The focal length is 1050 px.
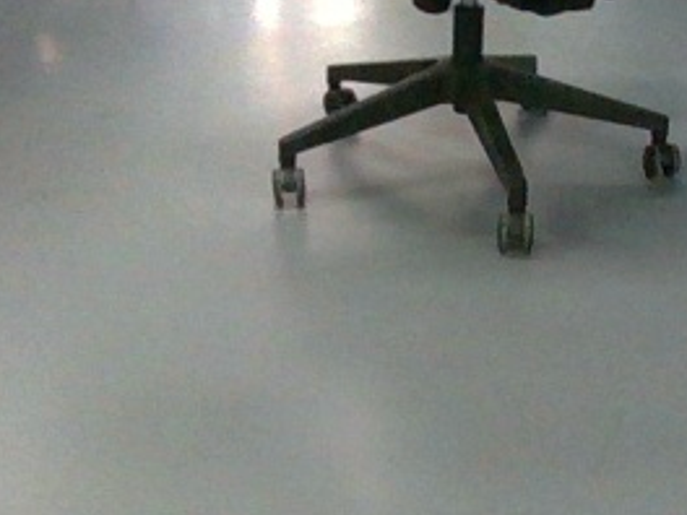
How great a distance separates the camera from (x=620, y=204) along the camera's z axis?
1.63 m

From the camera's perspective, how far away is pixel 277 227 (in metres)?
1.57

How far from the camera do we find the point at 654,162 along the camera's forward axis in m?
1.71

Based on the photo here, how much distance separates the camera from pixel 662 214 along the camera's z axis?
159.4cm

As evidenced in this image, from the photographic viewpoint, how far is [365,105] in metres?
1.66

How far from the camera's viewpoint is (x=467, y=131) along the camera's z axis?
193.3 centimetres

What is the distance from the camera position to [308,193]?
1680 mm

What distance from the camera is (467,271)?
1.44 meters

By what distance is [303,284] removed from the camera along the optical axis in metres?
1.41
